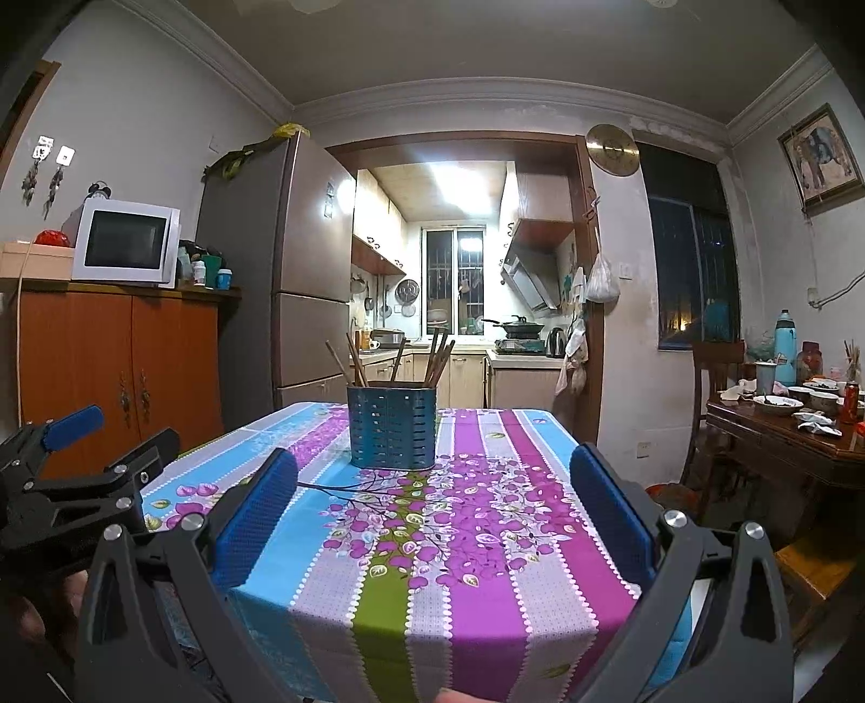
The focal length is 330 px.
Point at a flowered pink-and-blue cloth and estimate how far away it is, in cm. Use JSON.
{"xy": [470, 575], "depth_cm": 27.5}
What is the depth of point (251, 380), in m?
1.157
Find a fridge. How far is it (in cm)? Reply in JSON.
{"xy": [277, 220], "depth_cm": 110.3}
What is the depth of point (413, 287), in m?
3.933
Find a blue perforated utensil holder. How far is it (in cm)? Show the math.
Position in the image: (392, 423)
Endpoints: (349, 424), (434, 426)
Size in the image = sqrt((434 - 349)**2 + (426 - 424)**2) = 85 px
Actual size ~ 14.4 cm
Depth = focal length * actual size / size in the image = 330 * 14.4 / 85 = 55.9 cm
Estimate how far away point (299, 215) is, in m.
1.166
